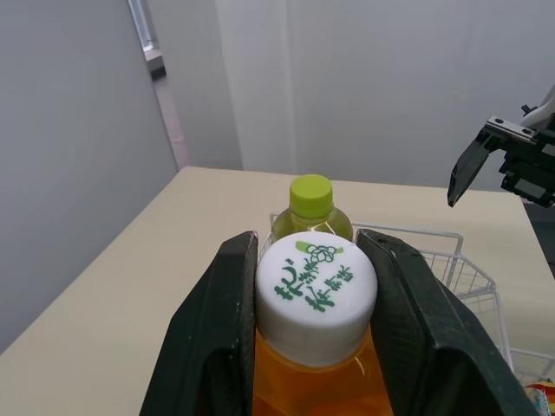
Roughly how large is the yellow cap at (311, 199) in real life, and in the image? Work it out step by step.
True size ≈ 3.0 cm
Edge pixels: (311, 174), (311, 217)
Size in the image = 217 - 174 = 43 px
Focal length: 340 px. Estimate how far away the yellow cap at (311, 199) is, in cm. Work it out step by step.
Depth = focal length * true size / size in the image = 340 * 3.0 / 43 = 23.7 cm
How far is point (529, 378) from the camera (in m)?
0.382
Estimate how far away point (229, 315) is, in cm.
6.2
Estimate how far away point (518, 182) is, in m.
0.246
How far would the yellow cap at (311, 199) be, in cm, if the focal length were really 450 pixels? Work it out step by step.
Depth = focal length * true size / size in the image = 450 * 3.0 / 43 = 31.4 cm
